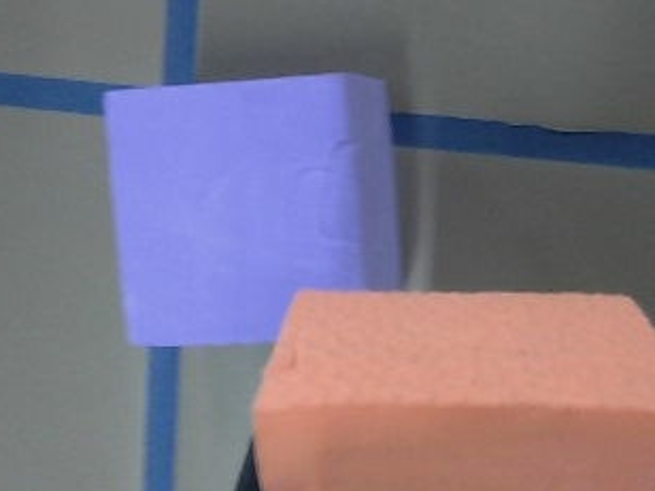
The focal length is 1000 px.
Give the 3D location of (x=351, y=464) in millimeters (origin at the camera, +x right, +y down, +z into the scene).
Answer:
(3, 28, 127)

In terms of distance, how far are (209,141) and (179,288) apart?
3.5 centimetres

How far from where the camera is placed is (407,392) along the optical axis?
129 mm

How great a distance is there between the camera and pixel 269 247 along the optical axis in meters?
0.23

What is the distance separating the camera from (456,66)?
0.28 meters

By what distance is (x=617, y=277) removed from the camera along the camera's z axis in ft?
0.90

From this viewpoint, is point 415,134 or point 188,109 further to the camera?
point 415,134

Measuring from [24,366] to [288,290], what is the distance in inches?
4.98

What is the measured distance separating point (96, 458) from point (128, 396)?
0.02 m

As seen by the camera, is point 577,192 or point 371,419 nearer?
point 371,419

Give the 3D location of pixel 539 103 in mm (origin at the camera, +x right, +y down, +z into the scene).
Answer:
(59, -40, 275)

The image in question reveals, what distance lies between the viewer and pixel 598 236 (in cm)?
27.5

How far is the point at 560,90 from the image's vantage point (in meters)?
0.27

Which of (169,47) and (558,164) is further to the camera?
(169,47)

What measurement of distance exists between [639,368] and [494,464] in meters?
0.03

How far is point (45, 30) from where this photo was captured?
305 mm

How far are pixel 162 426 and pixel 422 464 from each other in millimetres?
194

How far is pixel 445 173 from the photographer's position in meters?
0.28

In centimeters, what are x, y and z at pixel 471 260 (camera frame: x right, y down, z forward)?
(4.1, 0.4, 28.3)

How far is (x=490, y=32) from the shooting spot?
10.86 inches

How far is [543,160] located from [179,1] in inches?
4.55

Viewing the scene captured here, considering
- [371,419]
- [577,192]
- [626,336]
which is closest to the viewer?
[371,419]

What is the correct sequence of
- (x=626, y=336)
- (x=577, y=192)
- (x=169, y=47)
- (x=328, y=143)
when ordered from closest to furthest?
(x=626, y=336)
(x=328, y=143)
(x=577, y=192)
(x=169, y=47)
